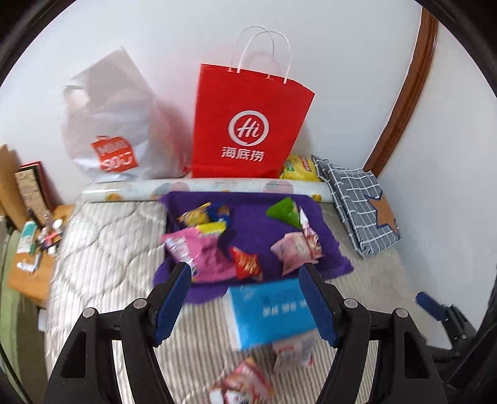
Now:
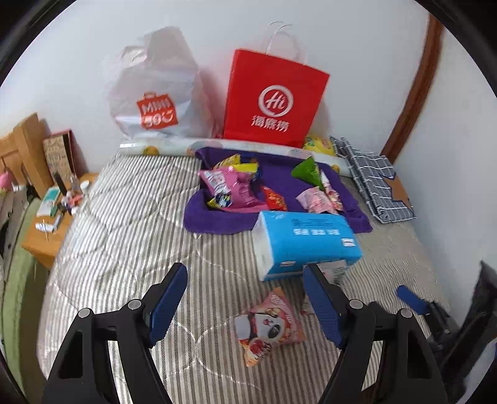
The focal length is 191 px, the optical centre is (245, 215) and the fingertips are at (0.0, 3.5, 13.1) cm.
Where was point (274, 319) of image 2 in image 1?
[243, 397]
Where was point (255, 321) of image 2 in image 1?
[227, 397]
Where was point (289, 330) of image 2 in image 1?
[258, 400]
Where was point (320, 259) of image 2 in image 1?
[289, 334]
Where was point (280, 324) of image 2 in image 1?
[249, 400]
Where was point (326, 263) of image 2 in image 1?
[296, 336]
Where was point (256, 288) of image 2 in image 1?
[229, 358]
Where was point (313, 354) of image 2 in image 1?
out of view
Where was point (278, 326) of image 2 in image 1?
[246, 401]
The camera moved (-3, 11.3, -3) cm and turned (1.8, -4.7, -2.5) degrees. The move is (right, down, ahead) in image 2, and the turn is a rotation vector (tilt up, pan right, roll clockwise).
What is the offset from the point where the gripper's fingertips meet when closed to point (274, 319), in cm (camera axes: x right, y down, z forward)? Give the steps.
In image 1: (243, 397)
Lens distortion: too large to triangulate
Estimated depth ≈ 17.7 cm
Right of the camera ≈ 3.1 cm
Down from the camera ≈ 10.8 cm
From the fingertips = (right, down, depth) - fingertips = (3.1, 10.8, 17.7) - (0.0, 3.5, 13.1) = (3.1, 7.3, 4.6) cm
Is that point where the fingertips would close? no
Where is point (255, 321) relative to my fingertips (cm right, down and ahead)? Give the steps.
In image 1: (227, 397)
Lens distortion: too large to triangulate
Estimated depth ≈ 17.8 cm
Right of the camera ≈ 1.1 cm
Down from the camera ≈ 11.0 cm
From the fingertips = (right, down, depth) - fingertips = (1.1, 11.0, 17.8) - (0.0, 3.5, 13.1) = (1.1, 7.5, 4.7) cm
Is that point where the fingertips would close? no
